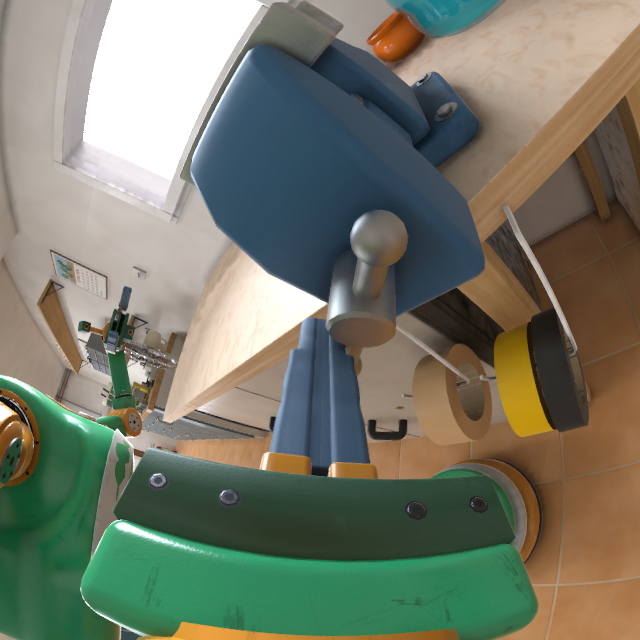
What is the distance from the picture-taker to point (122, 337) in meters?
0.557

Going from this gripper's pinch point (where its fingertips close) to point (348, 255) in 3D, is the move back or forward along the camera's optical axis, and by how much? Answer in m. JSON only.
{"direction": "back", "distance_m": 0.043}

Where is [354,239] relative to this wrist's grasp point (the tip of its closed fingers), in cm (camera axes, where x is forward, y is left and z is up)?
(-8.1, -1.0, 3.1)

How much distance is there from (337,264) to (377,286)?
30 millimetres

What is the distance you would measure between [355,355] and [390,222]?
8.5 cm

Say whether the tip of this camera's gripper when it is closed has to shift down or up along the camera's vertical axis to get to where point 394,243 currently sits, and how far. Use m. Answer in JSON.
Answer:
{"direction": "up", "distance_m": 0.029}

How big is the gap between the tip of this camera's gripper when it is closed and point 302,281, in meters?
0.032

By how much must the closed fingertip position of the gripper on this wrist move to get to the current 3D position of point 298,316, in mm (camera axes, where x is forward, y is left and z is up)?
(159, 24, 11)

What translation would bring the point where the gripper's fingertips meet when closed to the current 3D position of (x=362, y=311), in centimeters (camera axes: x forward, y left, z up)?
(-6.0, -1.5, 1.0)

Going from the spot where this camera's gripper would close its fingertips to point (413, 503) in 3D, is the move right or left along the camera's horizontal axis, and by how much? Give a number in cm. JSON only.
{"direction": "right", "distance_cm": 1.8}

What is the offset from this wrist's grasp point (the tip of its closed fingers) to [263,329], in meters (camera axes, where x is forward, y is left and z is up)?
(0.239, 0.077, -0.006)

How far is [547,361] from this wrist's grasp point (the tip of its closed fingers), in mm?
180

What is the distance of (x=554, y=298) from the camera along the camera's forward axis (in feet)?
0.558

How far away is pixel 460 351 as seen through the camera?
0.354m

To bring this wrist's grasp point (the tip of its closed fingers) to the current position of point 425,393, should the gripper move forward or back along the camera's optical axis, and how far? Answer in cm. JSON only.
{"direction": "forward", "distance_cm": 16.0}

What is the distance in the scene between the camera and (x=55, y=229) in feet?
3.726

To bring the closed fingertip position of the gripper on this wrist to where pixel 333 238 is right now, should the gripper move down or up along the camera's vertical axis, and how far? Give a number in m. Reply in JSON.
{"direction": "up", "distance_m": 0.041}

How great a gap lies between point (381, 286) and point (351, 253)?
0.026 m

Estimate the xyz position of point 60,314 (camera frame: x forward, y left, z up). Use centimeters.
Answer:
(196.6, 223.0, 4.7)

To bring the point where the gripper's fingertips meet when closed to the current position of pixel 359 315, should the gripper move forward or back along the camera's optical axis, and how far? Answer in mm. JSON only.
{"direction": "back", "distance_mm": 59}
